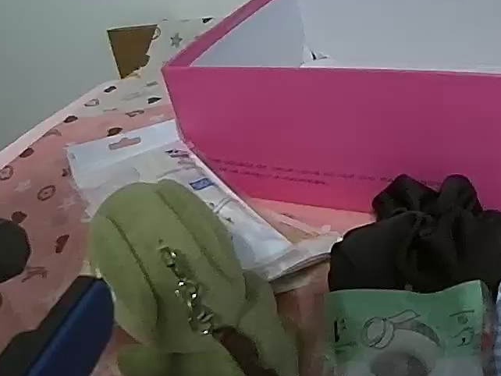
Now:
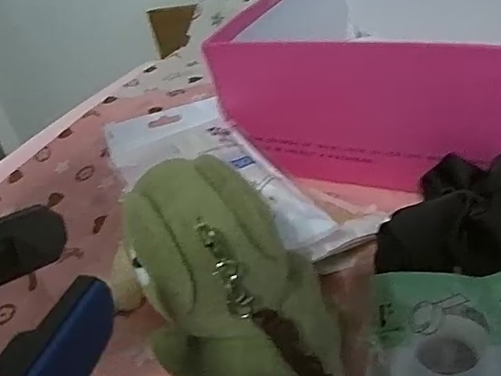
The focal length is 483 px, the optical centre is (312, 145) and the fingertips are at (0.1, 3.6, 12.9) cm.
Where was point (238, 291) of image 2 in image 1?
[198, 309]
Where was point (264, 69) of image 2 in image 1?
[222, 92]
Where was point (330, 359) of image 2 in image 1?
[287, 373]
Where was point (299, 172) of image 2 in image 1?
[255, 194]
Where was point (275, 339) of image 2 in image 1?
[234, 355]
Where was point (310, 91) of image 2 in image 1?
[266, 115]
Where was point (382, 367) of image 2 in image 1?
out of view
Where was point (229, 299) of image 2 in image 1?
[190, 316]
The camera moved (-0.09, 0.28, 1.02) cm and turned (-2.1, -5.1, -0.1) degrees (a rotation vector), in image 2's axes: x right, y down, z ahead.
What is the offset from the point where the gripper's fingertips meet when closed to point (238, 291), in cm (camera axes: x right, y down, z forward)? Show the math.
Match in image 1: (198, 309)
Lens distortion: too large to triangulate
Depth by eye ≈ 15.1 cm
Right of the camera ≈ -2.4 cm
Down from the camera ≈ 4.8 cm
From the fingertips = (right, down, depth) - fingertips = (-2.4, 4.8, 15.1) - (0.1, 3.6, 12.9) = (-2.5, 1.2, 2.2) cm
Between the fingers? no
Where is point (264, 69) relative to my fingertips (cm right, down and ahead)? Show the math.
Match in image 1: (222, 92)
Lens distortion: small
With the camera's turn undone = (222, 92) rotated by (2.1, 5.1, 0.1) degrees = (266, 75)
Parallax in y = 75 - 69 = 6 px, too small to triangulate
Depth by eye ≈ 30.2 cm
Right of the camera = (x - centre x) * depth / focal length = (264 - 312) * 30.2 / 483 = -3.0 cm
Down from the camera = (y - centre y) * depth / focal length = (69 - 145) * 30.2 / 483 = -4.8 cm
From the fingertips = (right, down, depth) - fingertips = (-3.0, -4.8, 30.2) - (0.1, 3.6, 12.9) = (-3.1, -8.4, 17.3) cm
Between the fingers? no
